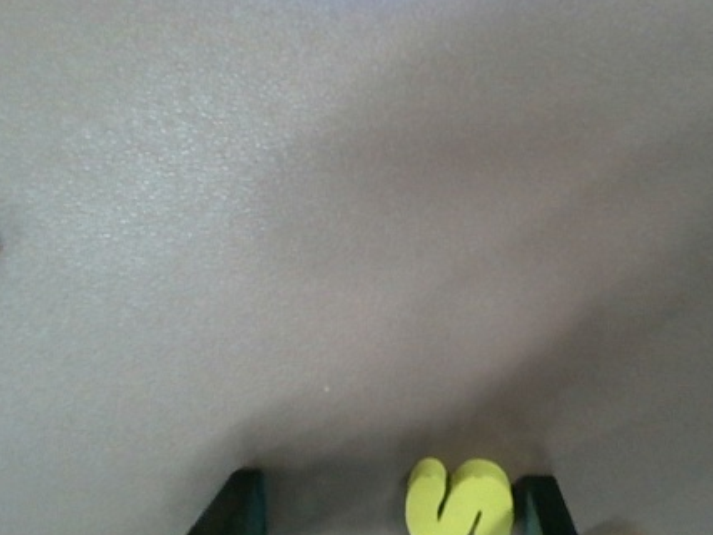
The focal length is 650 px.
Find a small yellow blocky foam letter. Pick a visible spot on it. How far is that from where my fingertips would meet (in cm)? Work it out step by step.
Where the fingertips would meet: pixel (398, 502), depth: about 16.4 cm
Small yellow blocky foam letter: pixel (446, 507), depth: about 14.3 cm
Ahead = object depth - fingertip depth = 14.3 - 16.4 = -2.1 cm
Right of the fingertips: about 1.2 cm
Down from the fingertips: about -0.6 cm
Straight-line distance = sqrt(ahead^2 + right^2 + down^2) = sqrt((-2.1)^2 + 1.2^2 + (-0.6)^2) = 2.5 cm
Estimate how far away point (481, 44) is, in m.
0.133
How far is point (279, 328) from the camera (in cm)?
14.5
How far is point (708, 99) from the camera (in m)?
0.134
